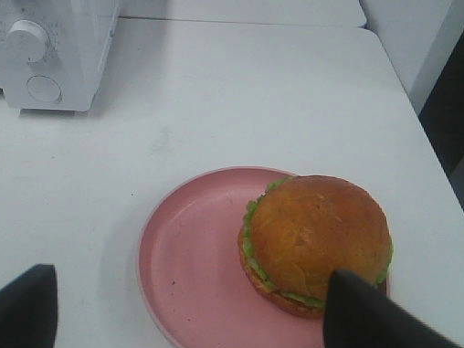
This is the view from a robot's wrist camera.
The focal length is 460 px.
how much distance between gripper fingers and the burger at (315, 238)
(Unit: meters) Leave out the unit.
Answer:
0.206
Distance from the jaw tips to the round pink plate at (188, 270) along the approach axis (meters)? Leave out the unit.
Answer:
0.234
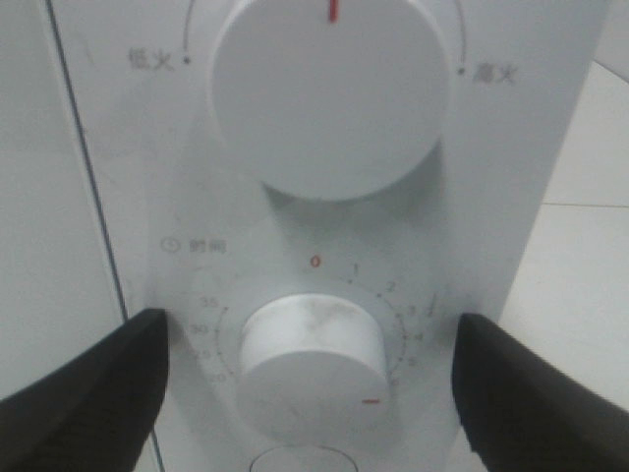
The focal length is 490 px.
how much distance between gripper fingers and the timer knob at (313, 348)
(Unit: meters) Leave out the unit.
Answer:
0.014
